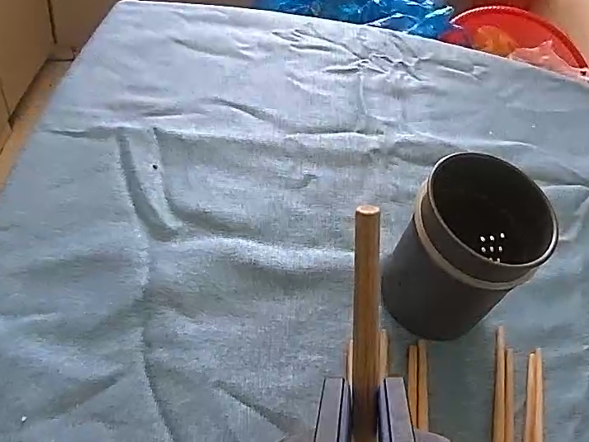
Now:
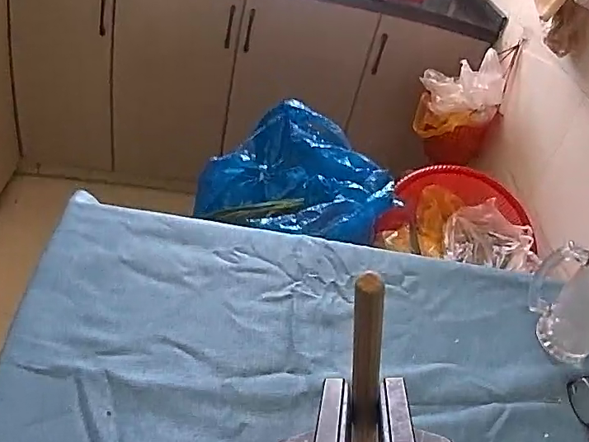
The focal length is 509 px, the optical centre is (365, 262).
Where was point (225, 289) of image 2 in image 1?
[286, 61]
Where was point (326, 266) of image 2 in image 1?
[392, 49]
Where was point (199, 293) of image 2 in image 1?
[257, 64]
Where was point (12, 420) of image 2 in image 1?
[40, 183]
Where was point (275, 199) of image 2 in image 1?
hidden
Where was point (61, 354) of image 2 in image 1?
[102, 117]
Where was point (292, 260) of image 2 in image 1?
[356, 42]
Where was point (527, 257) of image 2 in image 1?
hidden
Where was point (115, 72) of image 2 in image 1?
out of view
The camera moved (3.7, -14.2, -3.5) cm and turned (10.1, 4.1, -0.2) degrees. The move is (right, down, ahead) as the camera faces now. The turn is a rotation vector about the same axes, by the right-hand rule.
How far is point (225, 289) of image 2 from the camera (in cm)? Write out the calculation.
Match in image 1: (286, 61)
Lens distortion: too large to triangulate
Estimated depth ~ 52.3 cm
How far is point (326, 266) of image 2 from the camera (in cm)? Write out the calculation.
Match in image 1: (392, 49)
Lens distortion: too large to triangulate
Estimated depth ~ 58.7 cm
